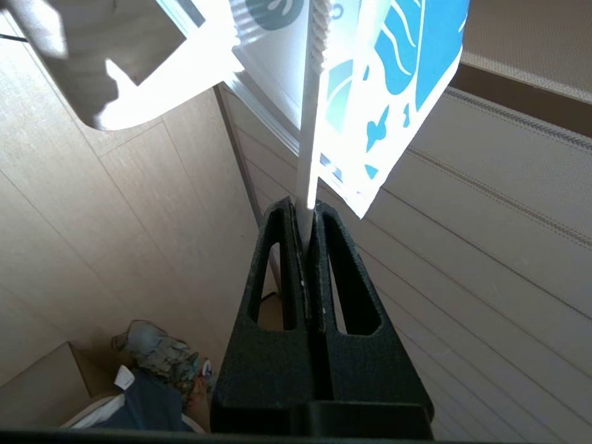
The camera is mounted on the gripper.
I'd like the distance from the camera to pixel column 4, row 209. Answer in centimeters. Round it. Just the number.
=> 92
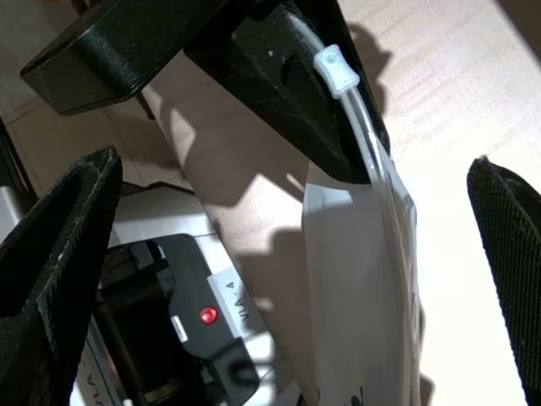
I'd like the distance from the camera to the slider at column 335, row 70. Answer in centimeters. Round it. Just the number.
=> 15
